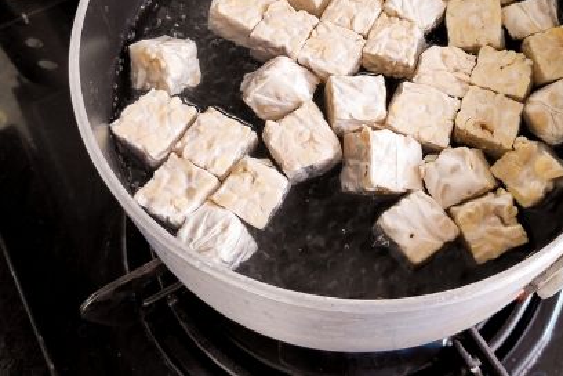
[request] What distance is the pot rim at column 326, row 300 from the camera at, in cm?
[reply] 32.7 cm
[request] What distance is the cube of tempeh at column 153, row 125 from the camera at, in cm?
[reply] 40.4 cm
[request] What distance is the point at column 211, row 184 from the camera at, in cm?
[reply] 39.9 cm
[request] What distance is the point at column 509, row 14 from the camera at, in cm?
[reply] 44.0 cm
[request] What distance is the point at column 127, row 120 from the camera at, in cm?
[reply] 40.3 cm
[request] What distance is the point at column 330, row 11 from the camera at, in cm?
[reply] 44.3 cm
